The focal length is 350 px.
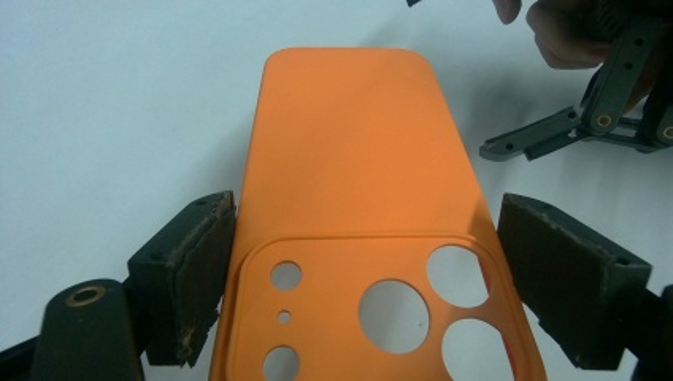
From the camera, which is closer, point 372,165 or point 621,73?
point 372,165

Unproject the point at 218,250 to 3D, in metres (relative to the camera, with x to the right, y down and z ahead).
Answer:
(-0.027, 0.013, 0.078)

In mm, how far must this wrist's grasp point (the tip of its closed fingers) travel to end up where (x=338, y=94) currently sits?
46

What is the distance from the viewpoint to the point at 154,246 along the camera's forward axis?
65mm

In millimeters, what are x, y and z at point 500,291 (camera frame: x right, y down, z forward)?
(37, 23, 78)

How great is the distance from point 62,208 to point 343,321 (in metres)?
0.18

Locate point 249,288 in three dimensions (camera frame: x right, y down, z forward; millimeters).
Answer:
(-19, 21, 76)

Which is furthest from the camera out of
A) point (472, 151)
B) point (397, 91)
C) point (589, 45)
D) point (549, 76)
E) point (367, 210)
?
point (549, 76)

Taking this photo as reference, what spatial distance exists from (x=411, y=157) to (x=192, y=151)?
150 millimetres

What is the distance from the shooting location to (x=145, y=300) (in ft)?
0.20

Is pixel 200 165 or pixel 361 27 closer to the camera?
pixel 200 165

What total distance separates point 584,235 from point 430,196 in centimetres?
3.5

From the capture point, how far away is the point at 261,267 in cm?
7.8

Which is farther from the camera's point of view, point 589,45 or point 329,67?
point 589,45

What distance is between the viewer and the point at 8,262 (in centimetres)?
15.9

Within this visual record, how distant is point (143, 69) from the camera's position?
0.23 meters

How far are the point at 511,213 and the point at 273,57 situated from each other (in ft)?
0.37

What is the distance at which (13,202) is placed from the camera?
175mm

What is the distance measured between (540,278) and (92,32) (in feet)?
1.02

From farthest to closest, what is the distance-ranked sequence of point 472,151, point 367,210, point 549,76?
point 549,76, point 472,151, point 367,210

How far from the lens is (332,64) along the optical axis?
14.5 cm

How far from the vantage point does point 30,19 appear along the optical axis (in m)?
0.25

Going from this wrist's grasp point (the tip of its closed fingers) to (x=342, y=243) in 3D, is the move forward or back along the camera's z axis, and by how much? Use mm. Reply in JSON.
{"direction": "back", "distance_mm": 32}

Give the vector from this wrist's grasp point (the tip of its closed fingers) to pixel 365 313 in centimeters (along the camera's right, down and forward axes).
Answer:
(0.5, 5.2, 5.4)

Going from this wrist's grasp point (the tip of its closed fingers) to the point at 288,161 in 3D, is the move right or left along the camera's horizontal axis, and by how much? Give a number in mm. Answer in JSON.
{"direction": "left", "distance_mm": 23}

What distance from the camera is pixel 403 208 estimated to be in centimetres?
8.9
